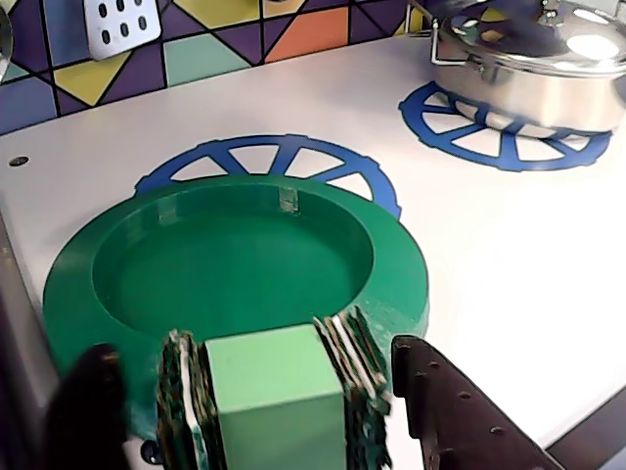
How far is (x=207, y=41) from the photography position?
0.369m

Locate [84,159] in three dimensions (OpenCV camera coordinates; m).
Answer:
(-0.122, -0.035, 0.305)

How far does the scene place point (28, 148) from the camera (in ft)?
1.039

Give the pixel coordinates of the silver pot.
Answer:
(539, 58)

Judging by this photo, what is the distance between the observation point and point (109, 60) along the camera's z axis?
344 millimetres

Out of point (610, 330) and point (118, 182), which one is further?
point (118, 182)

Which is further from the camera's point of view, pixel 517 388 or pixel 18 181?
pixel 18 181

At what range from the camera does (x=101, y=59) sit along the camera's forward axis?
0.320 metres

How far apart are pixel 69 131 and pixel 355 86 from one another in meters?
0.162

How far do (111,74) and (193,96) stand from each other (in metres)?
0.046

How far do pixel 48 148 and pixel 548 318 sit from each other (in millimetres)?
251

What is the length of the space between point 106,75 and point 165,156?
0.081 m

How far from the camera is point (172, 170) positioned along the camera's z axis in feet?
0.959

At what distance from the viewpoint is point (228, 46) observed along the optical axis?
0.379 metres

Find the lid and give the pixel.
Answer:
[245, 265]

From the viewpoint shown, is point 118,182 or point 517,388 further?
point 118,182

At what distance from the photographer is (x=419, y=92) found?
14.72 inches

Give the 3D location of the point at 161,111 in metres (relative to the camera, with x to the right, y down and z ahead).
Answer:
(-0.095, -0.066, 0.346)

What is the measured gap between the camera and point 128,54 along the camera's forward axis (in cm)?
34.8
